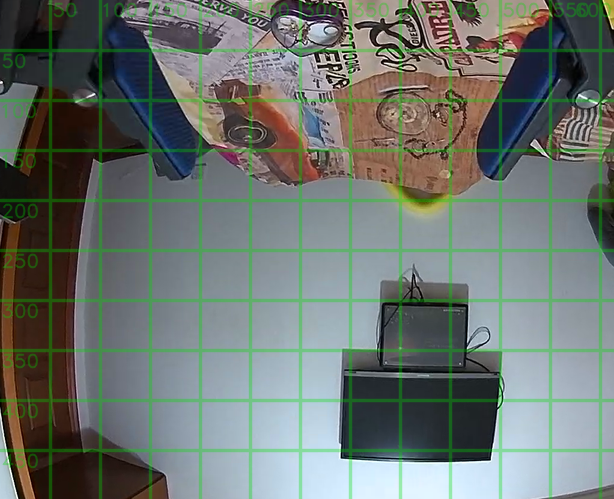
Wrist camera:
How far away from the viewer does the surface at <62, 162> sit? Approximately 1.86 meters.
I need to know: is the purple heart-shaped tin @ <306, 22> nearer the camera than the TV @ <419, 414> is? Yes.
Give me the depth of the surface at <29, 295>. Approximately 1.64 meters.
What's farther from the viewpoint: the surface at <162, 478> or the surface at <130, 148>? The surface at <130, 148>.
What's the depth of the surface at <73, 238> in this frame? Approximately 1.99 meters.
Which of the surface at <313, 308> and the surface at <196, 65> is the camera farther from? The surface at <313, 308>.
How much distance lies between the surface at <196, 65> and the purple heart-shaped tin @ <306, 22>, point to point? Approximately 0.24 meters.
